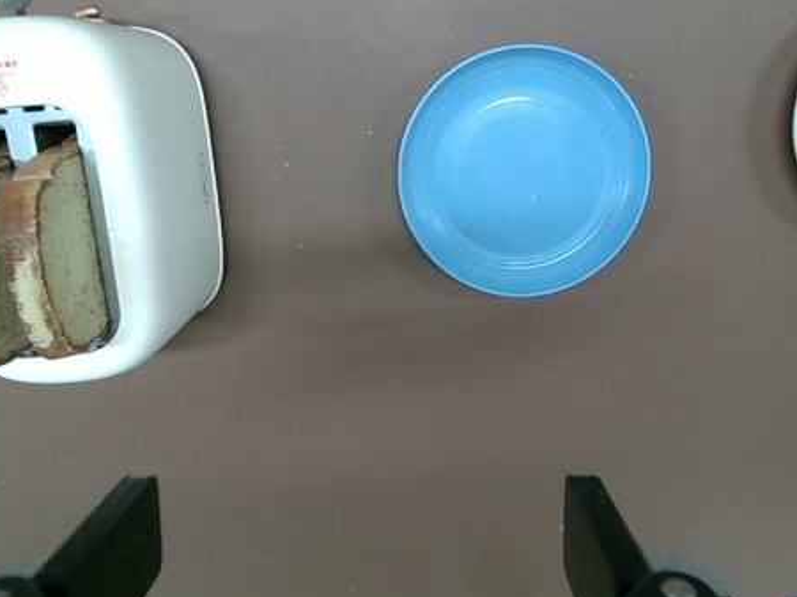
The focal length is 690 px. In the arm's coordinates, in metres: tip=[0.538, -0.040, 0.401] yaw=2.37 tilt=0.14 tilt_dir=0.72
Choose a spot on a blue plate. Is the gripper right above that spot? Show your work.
Blue plate: pixel (525, 167)
Spot straight below the gripper: (399, 197)
Error right in the image ≈ 0.101 m
Error up in the image ≈ 0.019 m
Image right, in the arm's axes = (cos(yaw), sin(yaw)) = (cos(2.37), sin(2.37)) = (-0.717, 0.697)
Image up, in the arm's axes = (-sin(yaw), cos(yaw)) = (-0.697, -0.717)
Move = error right × image right + error up × image up = 0.101 × (-0.717, 0.697) + 0.019 × (-0.697, -0.717) = (-0.086, 0.057) m
New position = tip + move = (0.538, -0.040) + (-0.086, 0.057) = (0.452, 0.017) m
Distance to move = √((-0.086)² + 0.057²) = 0.103 m
Lined up (within 0.02 m)? 0.103 ≥ 0.02, so no
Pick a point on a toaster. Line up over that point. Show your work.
Toaster: pixel (163, 153)
Spot straight below the gripper: (399, 197)
Error right in the image ≈ -0.151 m
Error up in the image ≈ 0.049 m
Image right, in the arm's axes = (cos(yaw), sin(yaw)) = (cos(2.37), sin(2.37)) = (-0.717, 0.697)
Image up, in the arm's axes = (-sin(yaw), cos(yaw)) = (-0.697, -0.717)
Move = error right × image right + error up × image up = -0.151 × (-0.717, 0.697) + 0.049 × (-0.697, -0.717) = (0.074, -0.140) m
New position = tip + move = (0.538, -0.040) + (0.074, -0.140) = (0.612, -0.180) m
Distance to move = √(0.074² + (-0.140)²) = 0.158 m
Lined up before the move (within 0.02 m)? 0.158 ≥ 0.02, so no
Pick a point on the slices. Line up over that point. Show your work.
Slices: pixel (9, 255)
Spot straight below the gripper: (399, 197)
Error right in the image ≈ -0.188 m
Error up in the image ≈ 0.012 m, after correcting for the viewing angle (in raw pixels, the point is below the landing spot)
Image right, in the arm's axes = (cos(yaw), sin(yaw)) = (cos(2.37), sin(2.37)) = (-0.717, 0.697)
Image up, in the arm's axes = (-sin(yaw), cos(yaw)) = (-0.697, -0.717)
Move = error right × image right + error up × image up = -0.188 × (-0.717, 0.697) + 0.012 × (-0.697, -0.717) = (0.126, -0.140) m
New position = tip + move = (0.538, -0.040) + (0.126, -0.140) = (0.664, -0.180) m
Distance to move = √(0.126² + (-0.140)²) = 0.188 m
Lined up before the move (within 0.02 m)? 0.188 ≥ 0.02, so no
